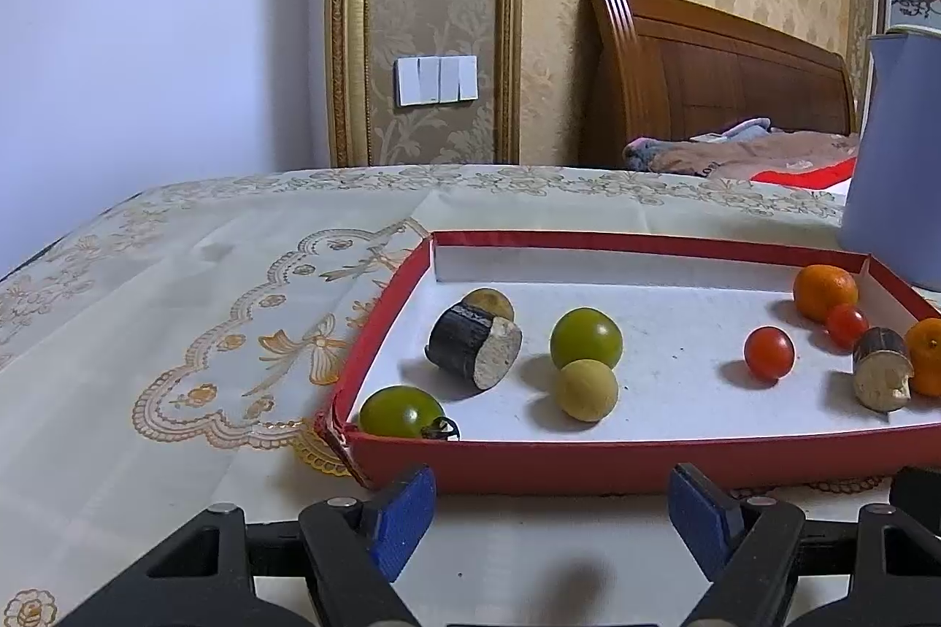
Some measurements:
Question: In a mirrored copy of this image, which would be further left, the small yellow fruit located at (x=588, y=388) or the red tomato located at (x=770, y=355)?
[A] the red tomato
[B] the small yellow fruit
Answer: [A] the red tomato

Question: Swinging the camera right or left: which one points it more away from the red tomato located at (x=770, y=355)?
[A] left
[B] right
Answer: [A] left

Question: Which half of the photo could be discarded by mistake without losing the part of the red tray located at (x=685, y=303), right or left?
[A] left
[B] right
Answer: [A] left

